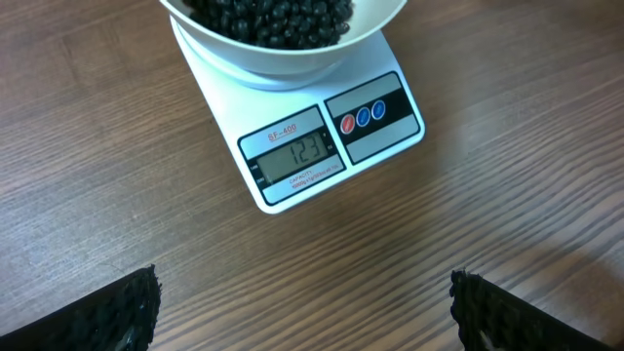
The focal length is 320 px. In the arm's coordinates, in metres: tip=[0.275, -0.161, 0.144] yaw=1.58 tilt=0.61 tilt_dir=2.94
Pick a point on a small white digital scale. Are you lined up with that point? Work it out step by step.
Small white digital scale: pixel (313, 132)
Spot straight below the gripper: (282, 245)
Gap right in the image ≈ 0.021 m
Gap up in the image ≈ 0.087 m
Image right, in the arm's axes = (cos(yaw), sin(yaw)) = (cos(1.58), sin(1.58)) = (-0.009, 1.000)
Image up, in the arm's axes = (-sin(yaw), cos(yaw)) = (-1.000, -0.009)
Move = gap right × image right + gap up × image up = 0.021 × (-0.009, 1.000) + 0.087 × (-1.000, -0.009) = (-0.087, 0.020) m
New position = tip + move = (0.275, -0.161) + (-0.087, 0.020) = (0.188, -0.141) m
Length of the move = √((-0.087)² + 0.020²) = 0.089 m
Lined up (within 0.02 m)? 0.089 ≥ 0.02, so no
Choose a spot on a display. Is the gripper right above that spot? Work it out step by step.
Display: pixel (304, 151)
Spot straight below the gripper: (282, 245)
Gap right in the image ≈ 0.015 m
Gap up in the image ≈ 0.072 m
Image right, in the arm's axes = (cos(yaw), sin(yaw)) = (cos(1.58), sin(1.58)) = (-0.009, 1.000)
Image up, in the arm's axes = (-sin(yaw), cos(yaw)) = (-1.000, -0.009)
Move = gap right × image right + gap up × image up = 0.015 × (-0.009, 1.000) + 0.072 × (-1.000, -0.009) = (-0.072, 0.014) m
New position = tip + move = (0.275, -0.161) + (-0.072, 0.014) = (0.203, -0.147) m
Length of the move = √((-0.072)² + 0.014²) = 0.073 m
Lined up (within 0.02 m)? 0.073 ≥ 0.02, so no
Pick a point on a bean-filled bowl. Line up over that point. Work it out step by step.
Bean-filled bowl: pixel (278, 37)
Spot straight below the gripper: (282, 245)
Gap right in the image ≈ -0.010 m
Gap up in the image ≈ 0.138 m
Image right, in the arm's axes = (cos(yaw), sin(yaw)) = (cos(1.58), sin(1.58)) = (-0.009, 1.000)
Image up, in the arm's axes = (-sin(yaw), cos(yaw)) = (-1.000, -0.009)
Move = gap right × image right + gap up × image up = -0.010 × (-0.009, 1.000) + 0.138 × (-1.000, -0.009) = (-0.138, -0.011) m
New position = tip + move = (0.275, -0.161) + (-0.138, -0.011) = (0.137, -0.172) m
Length of the move = √((-0.138)² + (-0.011)²) = 0.138 m
Already lined up (within 0.02 m)? 0.138 ≥ 0.02, so no
